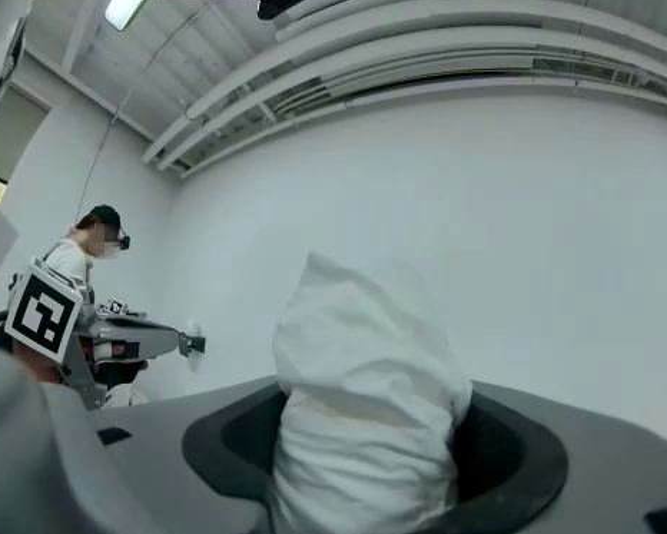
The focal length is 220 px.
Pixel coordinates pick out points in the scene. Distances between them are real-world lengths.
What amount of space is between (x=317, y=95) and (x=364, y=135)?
0.539 meters

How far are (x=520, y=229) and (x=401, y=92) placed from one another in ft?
3.449

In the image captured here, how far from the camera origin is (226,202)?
1.645m

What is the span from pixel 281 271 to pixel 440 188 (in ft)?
2.818

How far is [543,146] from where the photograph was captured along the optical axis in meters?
0.652

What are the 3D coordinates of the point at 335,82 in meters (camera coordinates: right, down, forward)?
(-0.030, -1.222, 1.195)

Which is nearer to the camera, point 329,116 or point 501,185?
point 501,185

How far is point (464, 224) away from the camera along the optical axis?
74.1cm

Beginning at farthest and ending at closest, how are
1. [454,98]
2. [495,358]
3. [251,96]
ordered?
1. [251,96]
2. [454,98]
3. [495,358]

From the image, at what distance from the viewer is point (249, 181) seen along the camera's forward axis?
1.585 m

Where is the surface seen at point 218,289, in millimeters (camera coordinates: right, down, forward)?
(-740, 143, 1342)

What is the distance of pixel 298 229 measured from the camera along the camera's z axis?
114.9 cm

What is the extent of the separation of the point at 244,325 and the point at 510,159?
5.101ft

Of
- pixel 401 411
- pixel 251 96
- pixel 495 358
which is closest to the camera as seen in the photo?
pixel 401 411

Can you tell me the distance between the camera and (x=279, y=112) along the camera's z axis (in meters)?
1.479

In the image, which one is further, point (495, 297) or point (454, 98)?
point (454, 98)

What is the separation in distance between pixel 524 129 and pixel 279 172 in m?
1.485

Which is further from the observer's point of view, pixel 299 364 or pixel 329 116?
pixel 329 116

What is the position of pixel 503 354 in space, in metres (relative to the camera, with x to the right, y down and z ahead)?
(0.539, 0.289, 0.540)

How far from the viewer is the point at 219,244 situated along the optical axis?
1.495 m

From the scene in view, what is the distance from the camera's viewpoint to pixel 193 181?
88.46 inches

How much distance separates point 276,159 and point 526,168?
1545mm

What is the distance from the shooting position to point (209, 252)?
5.028 feet
